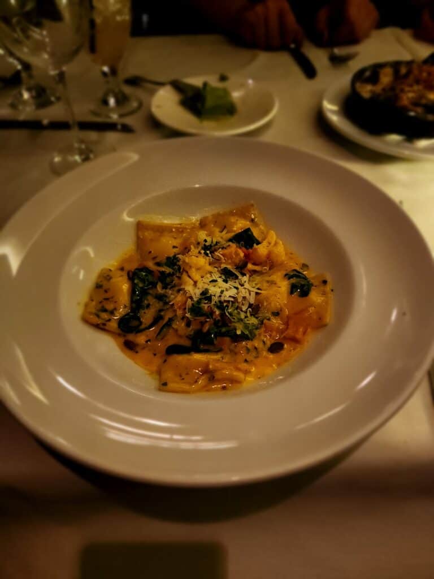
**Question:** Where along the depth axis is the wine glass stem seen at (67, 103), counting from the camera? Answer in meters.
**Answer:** Looks like 0.708 m.

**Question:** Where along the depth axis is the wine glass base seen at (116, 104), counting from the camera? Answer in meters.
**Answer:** Looks like 0.812 m.

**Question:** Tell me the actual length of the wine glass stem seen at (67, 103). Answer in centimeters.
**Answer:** Around 8.3 cm, longest side.

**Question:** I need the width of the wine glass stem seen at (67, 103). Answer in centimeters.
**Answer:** Best guess: 0.8 cm.

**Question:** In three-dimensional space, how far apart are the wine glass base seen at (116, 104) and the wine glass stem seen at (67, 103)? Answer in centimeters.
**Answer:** Roughly 11.4 cm.

